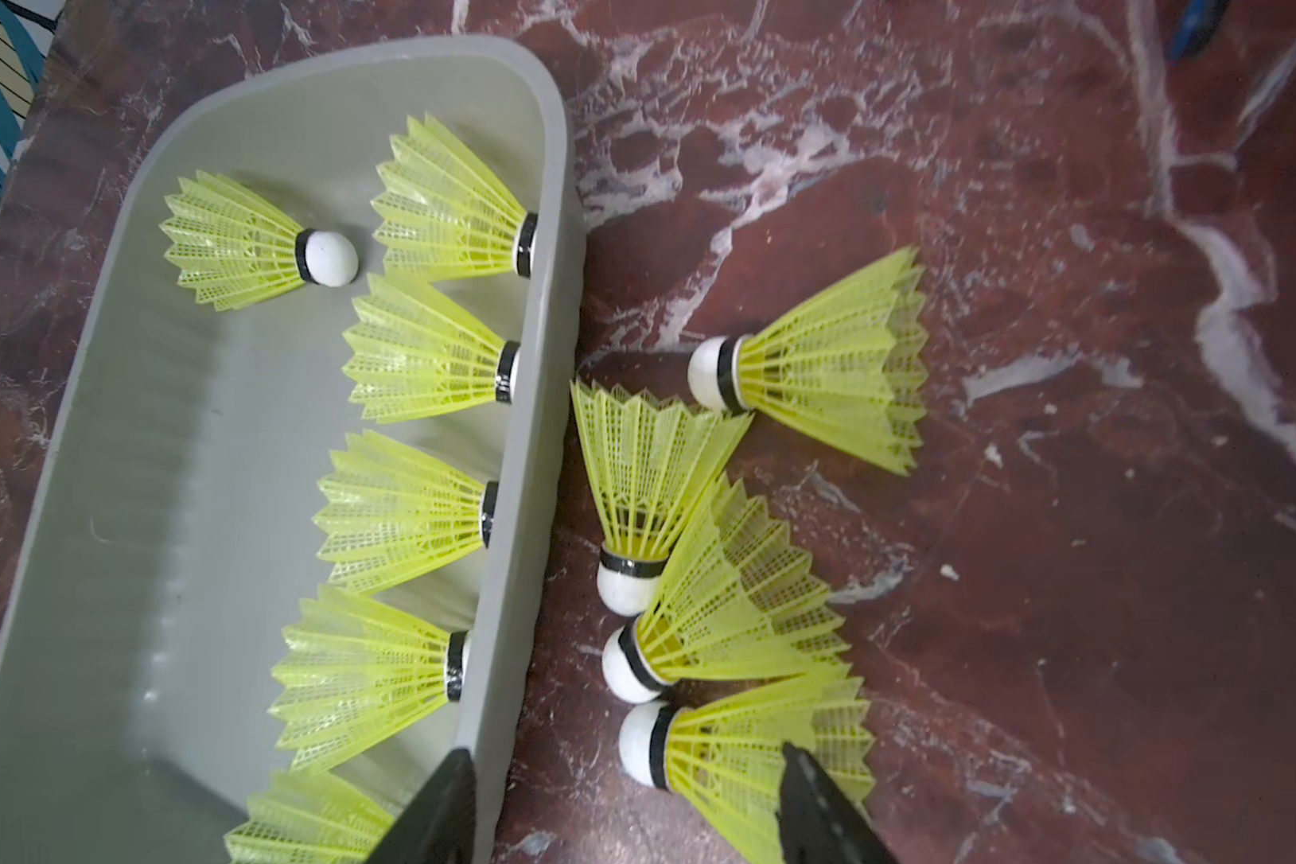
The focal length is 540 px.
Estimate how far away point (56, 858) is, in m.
0.23
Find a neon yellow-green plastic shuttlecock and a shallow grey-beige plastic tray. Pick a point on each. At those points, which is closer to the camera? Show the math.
Neon yellow-green plastic shuttlecock: at (454, 230), depth ≈ 22.6 cm
Shallow grey-beige plastic tray: at (125, 730), depth ≈ 28.0 cm
Depths: 22.6 < 28.0
Closer: neon yellow-green plastic shuttlecock
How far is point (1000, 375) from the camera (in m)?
0.19
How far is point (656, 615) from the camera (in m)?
0.18
